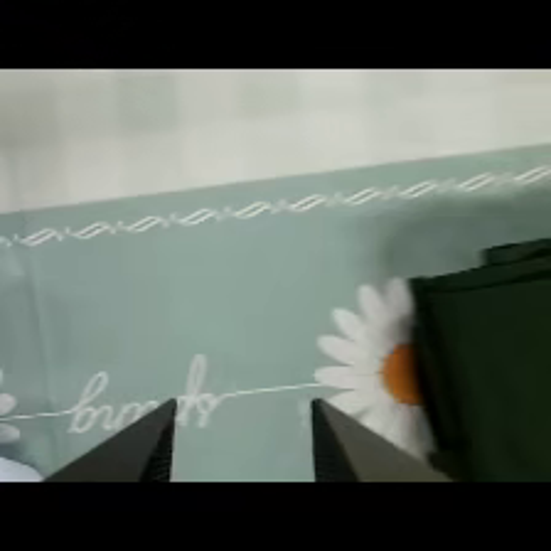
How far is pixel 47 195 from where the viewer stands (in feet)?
1.262

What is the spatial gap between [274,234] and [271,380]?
9.6cm

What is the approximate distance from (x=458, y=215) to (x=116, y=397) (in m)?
0.253

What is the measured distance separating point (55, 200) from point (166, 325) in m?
0.115

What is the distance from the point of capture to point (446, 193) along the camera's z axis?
36.5cm

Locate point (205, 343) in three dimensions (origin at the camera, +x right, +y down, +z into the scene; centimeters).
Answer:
(-2.2, 2.4, 37.2)

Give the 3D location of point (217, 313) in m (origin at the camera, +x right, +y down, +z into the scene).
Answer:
(-0.014, 0.005, 0.372)

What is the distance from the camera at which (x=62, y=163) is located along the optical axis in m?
0.385

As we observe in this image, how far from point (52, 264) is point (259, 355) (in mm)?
153

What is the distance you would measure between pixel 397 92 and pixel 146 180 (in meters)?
0.176

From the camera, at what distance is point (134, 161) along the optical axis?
1.252 ft

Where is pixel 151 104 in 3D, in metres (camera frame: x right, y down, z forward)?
(-0.059, -0.137, 0.382)

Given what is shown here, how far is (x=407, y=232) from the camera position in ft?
1.201

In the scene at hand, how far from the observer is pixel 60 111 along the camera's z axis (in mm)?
386

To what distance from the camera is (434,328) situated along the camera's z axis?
0.325m

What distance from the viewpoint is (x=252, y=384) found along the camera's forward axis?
0.367 meters

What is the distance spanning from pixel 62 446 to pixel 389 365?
0.221m

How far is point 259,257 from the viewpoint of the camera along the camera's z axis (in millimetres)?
373
